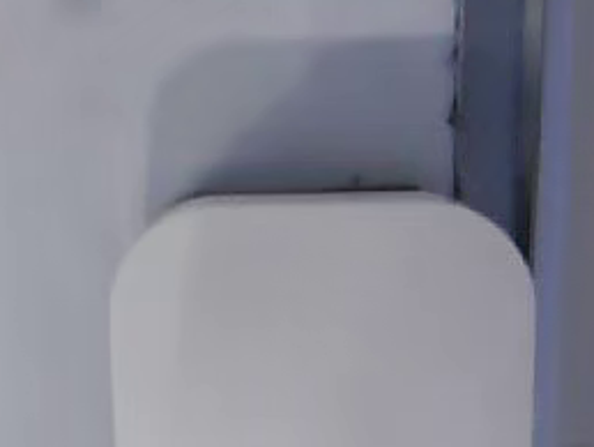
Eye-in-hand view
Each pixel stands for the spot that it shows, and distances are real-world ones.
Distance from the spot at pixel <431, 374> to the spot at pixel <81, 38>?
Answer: approximately 74 mm
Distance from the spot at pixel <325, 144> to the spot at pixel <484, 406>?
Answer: approximately 49 mm
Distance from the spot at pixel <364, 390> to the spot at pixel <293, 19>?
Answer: approximately 58 mm
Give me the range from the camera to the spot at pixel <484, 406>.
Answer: approximately 162 mm
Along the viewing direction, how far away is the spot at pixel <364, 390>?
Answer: approximately 161 mm
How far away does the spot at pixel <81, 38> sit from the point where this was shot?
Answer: approximately 175 mm
